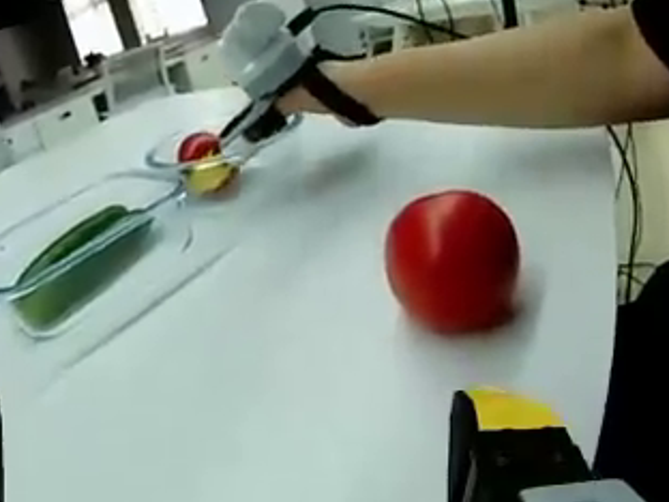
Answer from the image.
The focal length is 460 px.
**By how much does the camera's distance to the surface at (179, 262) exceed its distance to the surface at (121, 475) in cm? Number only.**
17.5

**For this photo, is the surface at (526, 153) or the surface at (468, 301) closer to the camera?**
surface at (468, 301)

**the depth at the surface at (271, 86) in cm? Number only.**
38.0

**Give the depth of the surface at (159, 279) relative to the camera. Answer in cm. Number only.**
34.4

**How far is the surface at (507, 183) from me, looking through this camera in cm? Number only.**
36.4

